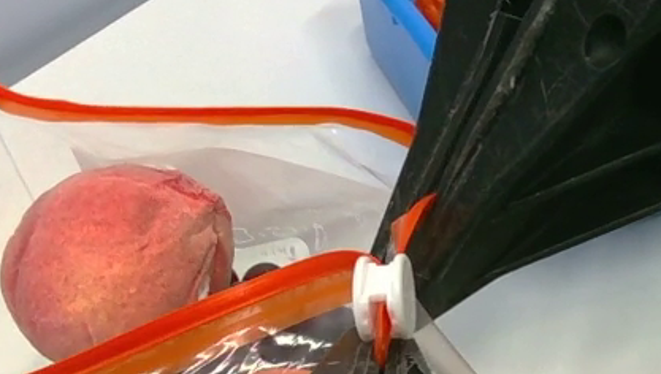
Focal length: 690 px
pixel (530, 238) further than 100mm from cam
yes
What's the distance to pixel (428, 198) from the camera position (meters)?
0.155m
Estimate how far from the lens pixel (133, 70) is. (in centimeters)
71.9cm
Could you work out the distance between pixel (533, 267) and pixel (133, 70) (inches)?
17.7in
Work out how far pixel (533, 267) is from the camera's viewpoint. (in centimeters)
47.1cm
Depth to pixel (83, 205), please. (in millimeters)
229mm
